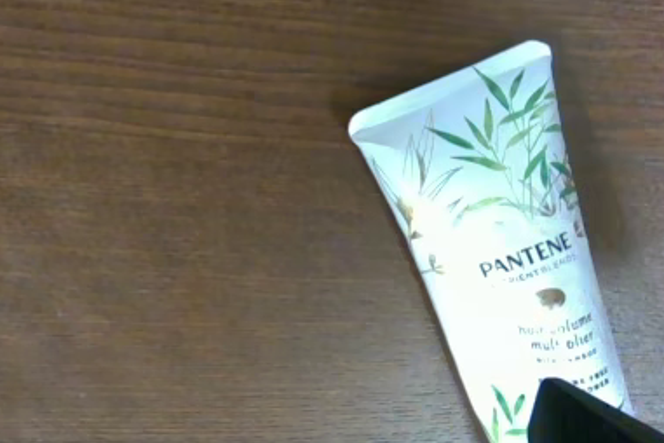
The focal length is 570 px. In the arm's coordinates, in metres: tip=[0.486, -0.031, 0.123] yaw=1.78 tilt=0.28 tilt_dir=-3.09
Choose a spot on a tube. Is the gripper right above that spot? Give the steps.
Tube: at (460, 142)
Where the gripper would land: (240, 240)
Error right in the image ~ 0.078 m
Error up in the image ~ 0.040 m
Image right, in the arm's axes = (cos(yaw), sin(yaw)) = (cos(1.78), sin(1.78)) = (-0.208, 0.978)
Image up, in the arm's axes = (-sin(yaw), cos(yaw)) = (-0.978, -0.208)
Move = error right * image right + error up * image up = 0.078 * (-0.208, 0.978) + 0.040 * (-0.978, -0.208) = (-0.055, 0.068) m
New position = tip + move = (0.486, -0.031) + (-0.055, 0.068) = (0.431, 0.037) m
Distance to move = sqrt((-0.055)**2 + 0.068**2) = 0.087 m
Lined up (within 0.02 m)? 0.087 >= 0.02, so no
